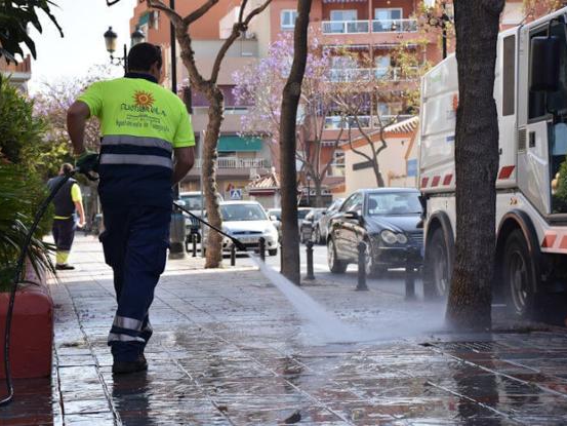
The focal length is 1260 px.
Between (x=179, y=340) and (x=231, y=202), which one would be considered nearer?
(x=179, y=340)

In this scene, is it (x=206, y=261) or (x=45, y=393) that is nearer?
(x=45, y=393)

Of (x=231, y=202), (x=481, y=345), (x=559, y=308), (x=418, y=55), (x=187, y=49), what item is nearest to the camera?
(x=481, y=345)

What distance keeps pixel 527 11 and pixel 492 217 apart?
1055 inches

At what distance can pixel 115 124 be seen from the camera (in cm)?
785

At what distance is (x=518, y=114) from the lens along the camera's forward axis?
12.4 m

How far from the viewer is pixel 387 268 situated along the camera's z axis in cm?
2098

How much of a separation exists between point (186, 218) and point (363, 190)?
40.5ft

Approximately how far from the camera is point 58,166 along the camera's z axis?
22.4 meters

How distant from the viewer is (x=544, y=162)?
11.5m

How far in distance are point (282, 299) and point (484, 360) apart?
6.59 metres

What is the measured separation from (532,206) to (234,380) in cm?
536

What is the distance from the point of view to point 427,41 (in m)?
42.8

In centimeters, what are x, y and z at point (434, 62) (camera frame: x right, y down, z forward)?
(885, -885, 7386)

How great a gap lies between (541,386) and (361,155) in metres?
57.7

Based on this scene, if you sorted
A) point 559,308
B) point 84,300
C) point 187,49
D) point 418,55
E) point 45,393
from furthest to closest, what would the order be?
1. point 418,55
2. point 187,49
3. point 84,300
4. point 559,308
5. point 45,393

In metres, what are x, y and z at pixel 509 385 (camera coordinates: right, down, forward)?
(1.25, 0.96, 6.99)

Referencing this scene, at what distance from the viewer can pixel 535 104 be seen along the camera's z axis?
1194cm

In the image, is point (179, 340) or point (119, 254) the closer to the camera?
point (119, 254)

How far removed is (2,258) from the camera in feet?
25.7

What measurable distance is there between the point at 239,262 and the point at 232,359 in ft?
62.9

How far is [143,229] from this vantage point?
776 centimetres

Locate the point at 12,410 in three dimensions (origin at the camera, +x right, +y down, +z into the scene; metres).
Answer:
(-1.38, 1.01, 6.44)
